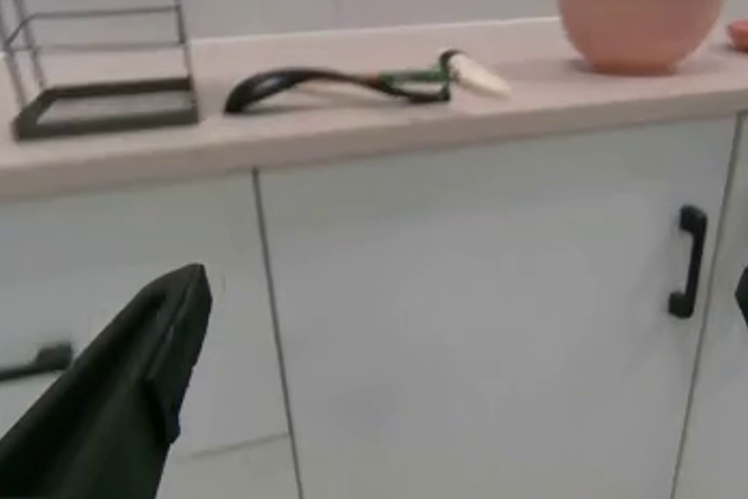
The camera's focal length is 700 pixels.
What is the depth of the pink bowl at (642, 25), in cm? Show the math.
Physical size ≈ 12.6 cm
Opposite edges: (564, 25), (712, 25)
Size in pixels = 712 − 564 = 148 px
Depth = focal length × physical size ÷ size in pixels = 700 × 12.6 ÷ 148 = 59.6 cm
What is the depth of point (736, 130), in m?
0.583
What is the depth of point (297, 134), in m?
0.454
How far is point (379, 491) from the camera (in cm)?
62.1
